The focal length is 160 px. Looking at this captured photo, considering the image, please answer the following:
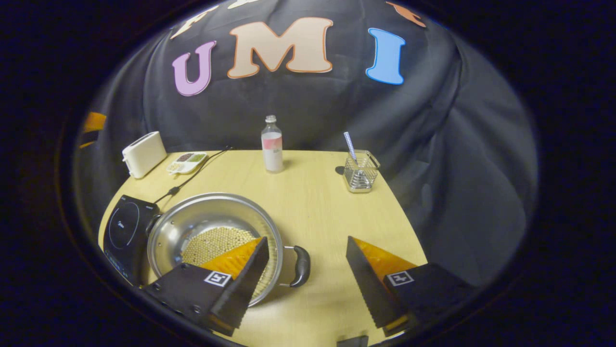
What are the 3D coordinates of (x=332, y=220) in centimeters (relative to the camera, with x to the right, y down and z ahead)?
(5.5, 11.1, 33.8)

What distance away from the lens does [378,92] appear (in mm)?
449

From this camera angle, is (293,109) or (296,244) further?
(293,109)

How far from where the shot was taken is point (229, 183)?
433 mm

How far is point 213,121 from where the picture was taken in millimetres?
547

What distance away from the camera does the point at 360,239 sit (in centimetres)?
29.0

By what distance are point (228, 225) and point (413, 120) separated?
2.464 ft

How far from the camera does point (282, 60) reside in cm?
37.9

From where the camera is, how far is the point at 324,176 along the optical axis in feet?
1.591

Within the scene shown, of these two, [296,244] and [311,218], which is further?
[311,218]

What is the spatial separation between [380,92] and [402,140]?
255 mm

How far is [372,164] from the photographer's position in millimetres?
378

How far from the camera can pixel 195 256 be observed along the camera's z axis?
0.214 m

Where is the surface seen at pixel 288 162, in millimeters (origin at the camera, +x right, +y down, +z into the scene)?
(-70, -62, 553)

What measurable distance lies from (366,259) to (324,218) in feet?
0.810

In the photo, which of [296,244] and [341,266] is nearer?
[341,266]

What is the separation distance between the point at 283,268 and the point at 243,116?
599 millimetres

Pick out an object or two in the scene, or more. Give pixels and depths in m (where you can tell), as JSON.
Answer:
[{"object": "shiny steel pot", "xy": [211, 236], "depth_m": 0.262}, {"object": "dark side handle", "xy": [302, 266]}, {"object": "yellow wooden bench", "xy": [317, 193], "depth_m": 0.417}, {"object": "flat black induction cooktop", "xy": [126, 229]}]
